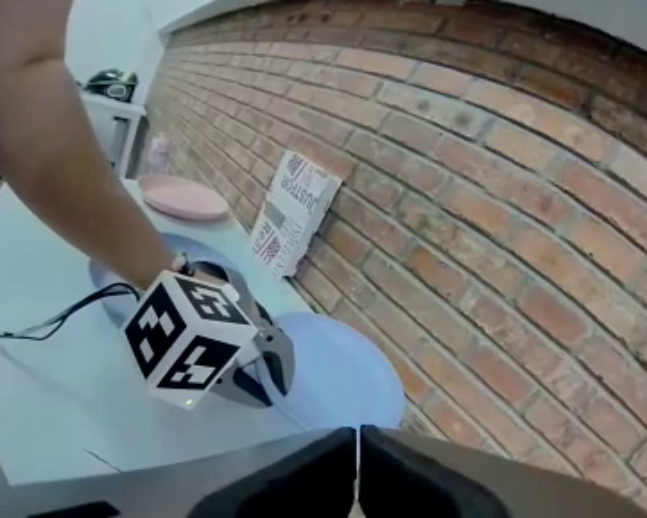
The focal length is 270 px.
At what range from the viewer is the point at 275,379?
0.997ft

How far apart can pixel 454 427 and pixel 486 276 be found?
0.267 meters

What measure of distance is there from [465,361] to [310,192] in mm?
445

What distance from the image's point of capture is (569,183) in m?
0.296

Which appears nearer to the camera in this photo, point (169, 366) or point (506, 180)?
point (169, 366)

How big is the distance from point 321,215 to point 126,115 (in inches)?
91.18

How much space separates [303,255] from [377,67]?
45.5 cm

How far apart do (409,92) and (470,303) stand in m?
0.415

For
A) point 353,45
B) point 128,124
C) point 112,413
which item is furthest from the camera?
point 128,124

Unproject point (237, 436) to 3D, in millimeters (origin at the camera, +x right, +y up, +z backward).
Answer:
(-104, -200, -269)

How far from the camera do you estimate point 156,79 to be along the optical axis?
2117 millimetres

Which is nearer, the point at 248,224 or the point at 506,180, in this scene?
the point at 506,180

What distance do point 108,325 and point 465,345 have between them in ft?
1.731

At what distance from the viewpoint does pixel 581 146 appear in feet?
0.926

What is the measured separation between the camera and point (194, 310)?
172mm

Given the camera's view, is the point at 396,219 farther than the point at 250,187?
No

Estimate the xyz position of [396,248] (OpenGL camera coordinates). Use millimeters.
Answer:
(133, 21, -480)

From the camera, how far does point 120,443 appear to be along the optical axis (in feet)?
0.662

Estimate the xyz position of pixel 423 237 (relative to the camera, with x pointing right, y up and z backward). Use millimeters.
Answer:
(171, 39, -446)

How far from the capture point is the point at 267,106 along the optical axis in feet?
2.608

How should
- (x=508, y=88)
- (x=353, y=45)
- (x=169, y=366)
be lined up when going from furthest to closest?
1. (x=353, y=45)
2. (x=508, y=88)
3. (x=169, y=366)

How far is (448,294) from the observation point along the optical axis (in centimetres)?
41.1

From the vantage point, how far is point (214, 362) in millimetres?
194
